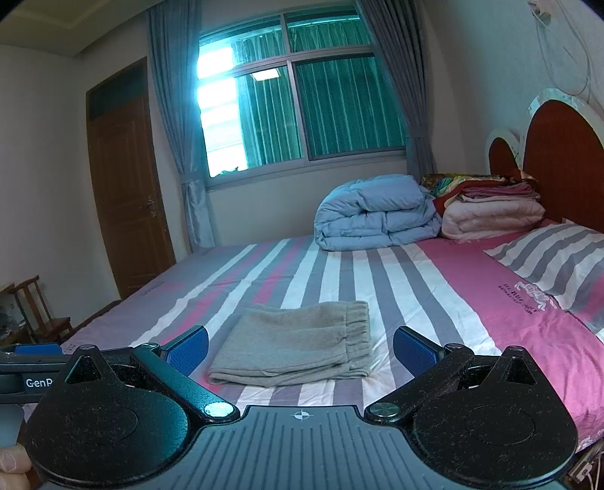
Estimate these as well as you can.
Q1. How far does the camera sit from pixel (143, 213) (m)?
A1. Approx. 2.03 metres.

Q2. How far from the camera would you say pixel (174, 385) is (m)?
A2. Approx. 0.06 metres.

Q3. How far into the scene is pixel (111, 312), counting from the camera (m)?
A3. Approx. 0.84 metres.

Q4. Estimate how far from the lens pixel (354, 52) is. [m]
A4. Approx. 1.62 metres.

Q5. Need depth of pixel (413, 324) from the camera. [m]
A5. Approx. 0.54 metres.

